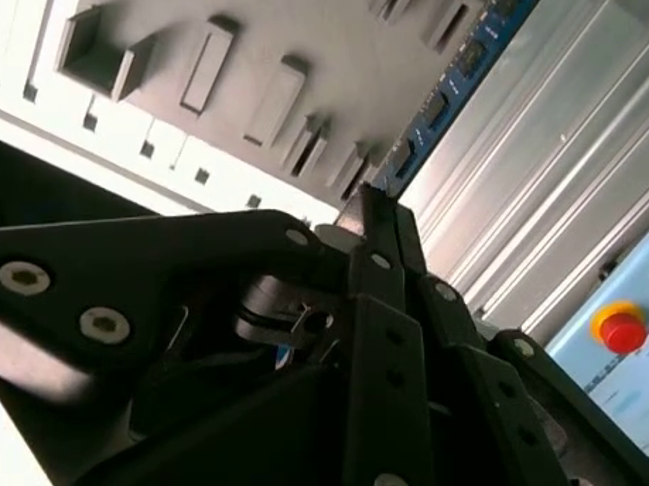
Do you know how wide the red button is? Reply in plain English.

30mm wide.

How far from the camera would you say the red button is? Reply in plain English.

The depth is 383mm.

